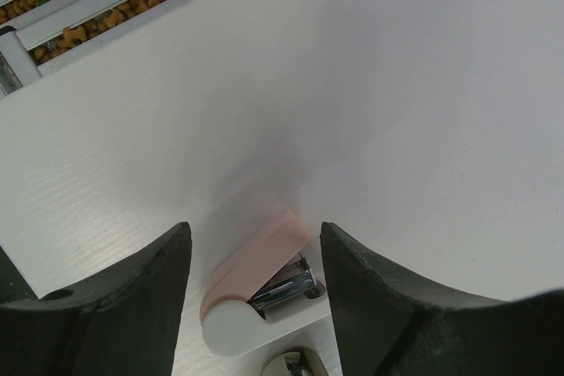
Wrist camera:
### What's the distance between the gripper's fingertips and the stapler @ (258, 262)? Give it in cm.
1.5 cm

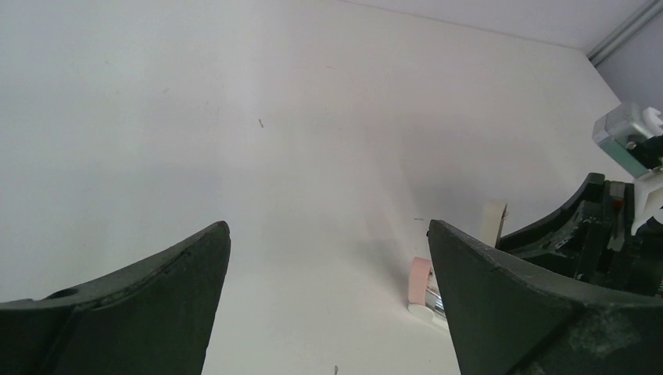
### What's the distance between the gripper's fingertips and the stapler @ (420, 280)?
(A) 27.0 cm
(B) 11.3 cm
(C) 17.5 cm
C

